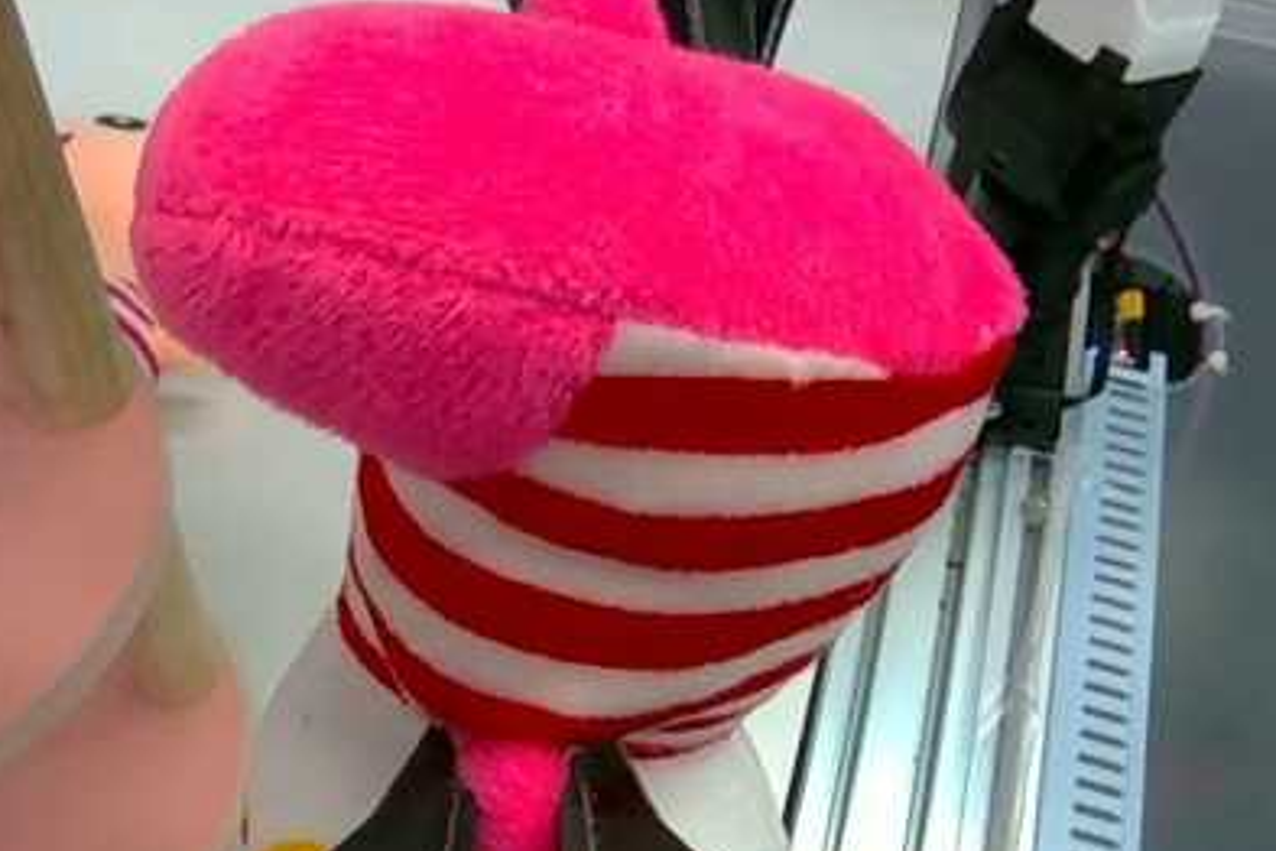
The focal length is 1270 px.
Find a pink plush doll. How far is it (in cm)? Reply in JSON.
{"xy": [650, 332], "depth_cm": 9.6}
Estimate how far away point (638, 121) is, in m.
0.103
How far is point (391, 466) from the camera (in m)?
0.114
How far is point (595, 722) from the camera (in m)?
0.125
